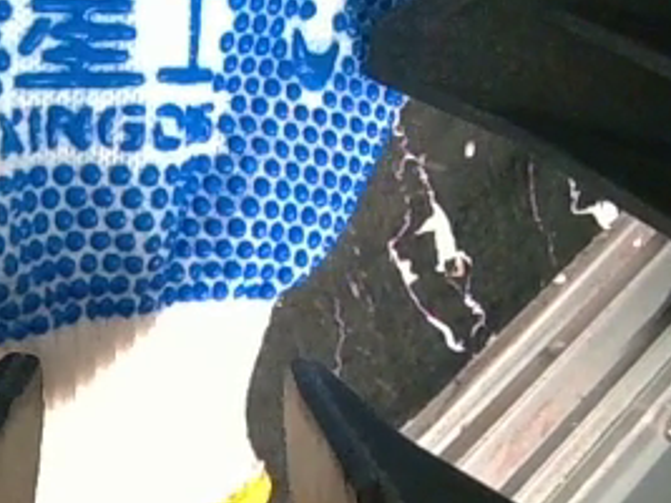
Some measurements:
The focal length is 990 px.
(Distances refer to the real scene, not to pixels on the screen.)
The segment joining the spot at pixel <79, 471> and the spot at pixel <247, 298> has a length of 0.042m.
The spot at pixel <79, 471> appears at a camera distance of 0.156m.
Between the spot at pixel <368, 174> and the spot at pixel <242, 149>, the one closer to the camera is the spot at pixel <242, 149>.
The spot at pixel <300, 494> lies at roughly 0.127m from the camera.
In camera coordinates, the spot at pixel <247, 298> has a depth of 0.175m.
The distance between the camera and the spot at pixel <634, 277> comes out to 0.301m.
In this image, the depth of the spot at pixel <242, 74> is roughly 0.164m.
